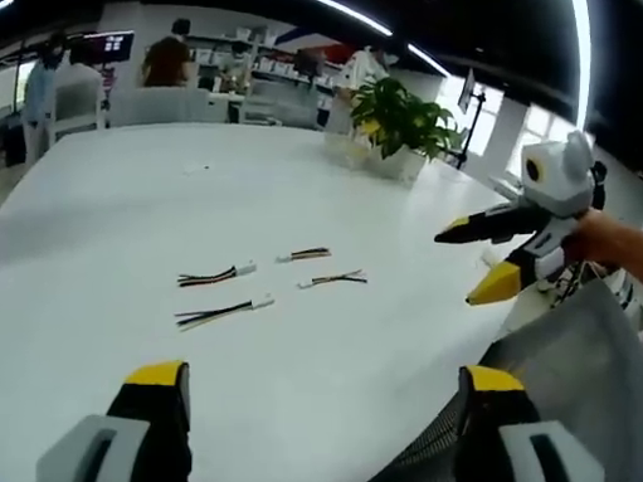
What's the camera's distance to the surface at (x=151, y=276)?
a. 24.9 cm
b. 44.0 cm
a. 24.9 cm
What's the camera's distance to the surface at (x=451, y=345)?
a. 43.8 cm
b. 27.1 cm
b. 27.1 cm
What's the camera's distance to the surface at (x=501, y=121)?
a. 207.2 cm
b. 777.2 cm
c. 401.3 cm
c. 401.3 cm
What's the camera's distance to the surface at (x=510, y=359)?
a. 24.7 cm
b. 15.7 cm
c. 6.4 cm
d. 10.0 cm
a. 24.7 cm
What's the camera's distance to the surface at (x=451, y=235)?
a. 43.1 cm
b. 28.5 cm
b. 28.5 cm
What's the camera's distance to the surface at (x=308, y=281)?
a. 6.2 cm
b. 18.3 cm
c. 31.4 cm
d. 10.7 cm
c. 31.4 cm
